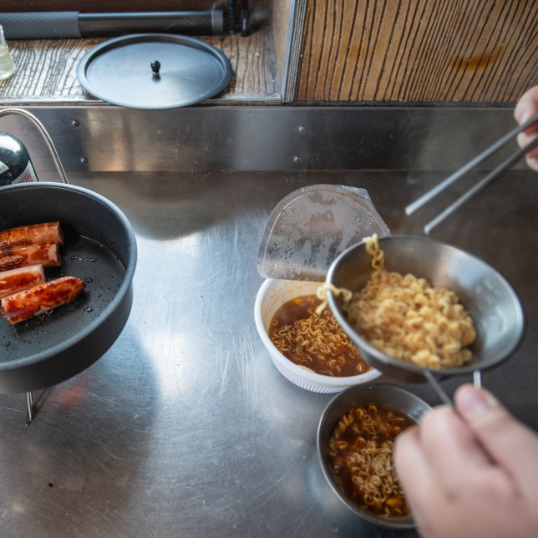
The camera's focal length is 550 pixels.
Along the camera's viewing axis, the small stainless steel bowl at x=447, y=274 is 36.3 centimeters out.
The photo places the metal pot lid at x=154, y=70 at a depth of 57.0 centimeters.
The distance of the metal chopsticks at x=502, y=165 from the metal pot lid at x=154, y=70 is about 36.7 centimeters.
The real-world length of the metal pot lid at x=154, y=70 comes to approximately 16.3 centimeters.
